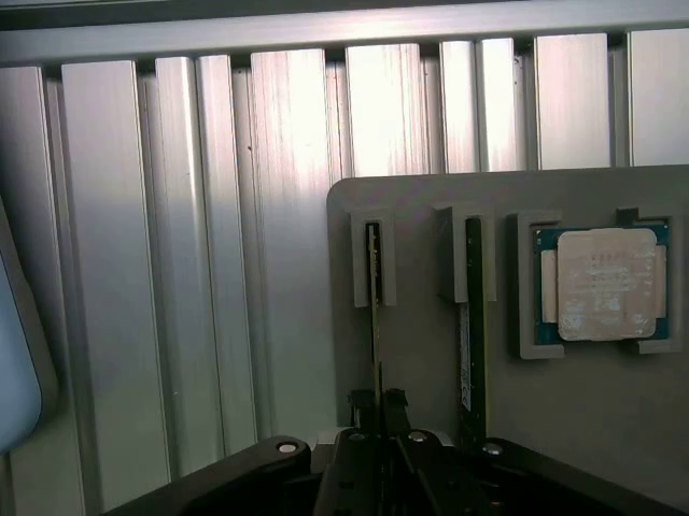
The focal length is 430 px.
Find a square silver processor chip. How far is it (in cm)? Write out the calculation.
Location: (606, 266)
Opposite edges: (606, 228), (606, 340)
Size in the image = 340 - 228 = 112 px
Actual size ~ 4.4 cm
Distance from the camera = focal length * actual size / size in the image = 430 * 4.4 / 112 = 16.9 cm
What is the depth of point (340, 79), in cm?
18.1
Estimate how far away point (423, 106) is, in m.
0.180
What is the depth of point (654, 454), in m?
0.181
